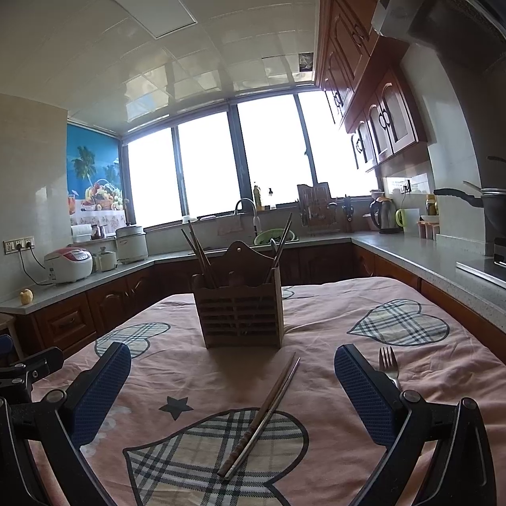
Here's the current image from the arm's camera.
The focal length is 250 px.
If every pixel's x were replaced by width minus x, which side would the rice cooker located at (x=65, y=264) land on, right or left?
Right
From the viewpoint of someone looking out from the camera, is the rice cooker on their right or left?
Left
